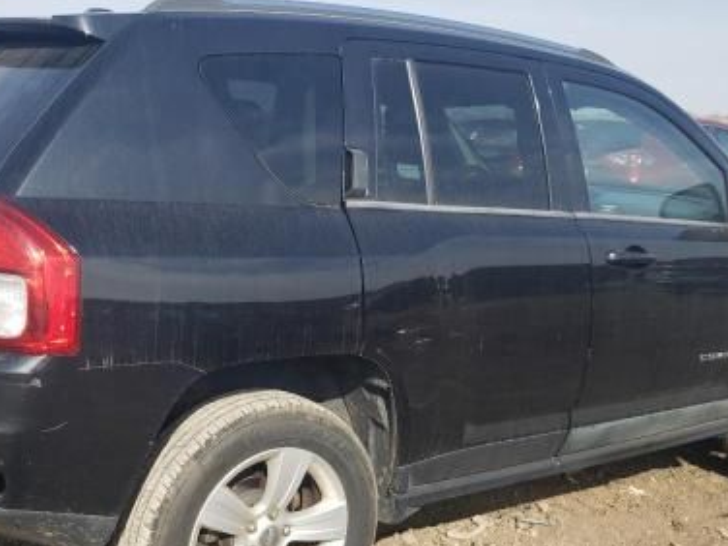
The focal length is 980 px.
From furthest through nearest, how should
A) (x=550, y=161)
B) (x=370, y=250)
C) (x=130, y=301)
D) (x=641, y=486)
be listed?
1. (x=641, y=486)
2. (x=550, y=161)
3. (x=370, y=250)
4. (x=130, y=301)

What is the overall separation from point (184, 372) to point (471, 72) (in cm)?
150

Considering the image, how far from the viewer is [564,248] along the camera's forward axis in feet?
11.2

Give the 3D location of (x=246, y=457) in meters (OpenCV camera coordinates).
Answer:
(-0.33, 0.51, 2.70)

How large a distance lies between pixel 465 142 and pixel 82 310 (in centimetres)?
148

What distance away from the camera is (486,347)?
3192 millimetres

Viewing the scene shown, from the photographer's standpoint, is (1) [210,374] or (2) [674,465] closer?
(1) [210,374]

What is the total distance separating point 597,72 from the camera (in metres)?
3.80

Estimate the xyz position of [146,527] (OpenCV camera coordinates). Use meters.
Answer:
(-0.58, 0.68, 2.56)

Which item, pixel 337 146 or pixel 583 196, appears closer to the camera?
pixel 337 146

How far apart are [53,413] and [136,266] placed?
0.43 meters

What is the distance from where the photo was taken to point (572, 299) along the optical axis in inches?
134

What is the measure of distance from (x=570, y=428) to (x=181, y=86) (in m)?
1.85

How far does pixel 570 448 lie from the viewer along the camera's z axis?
361 cm

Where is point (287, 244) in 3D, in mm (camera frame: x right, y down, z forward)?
(-215, -78, 2768)

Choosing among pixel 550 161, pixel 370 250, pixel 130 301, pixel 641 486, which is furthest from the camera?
pixel 641 486

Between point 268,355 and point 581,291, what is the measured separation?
1.24 m

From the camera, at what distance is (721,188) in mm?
4097

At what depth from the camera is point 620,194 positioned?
12.4 ft

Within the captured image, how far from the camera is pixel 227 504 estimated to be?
2.72 meters

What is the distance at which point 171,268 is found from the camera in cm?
255

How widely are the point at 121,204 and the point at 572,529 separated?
2357 millimetres
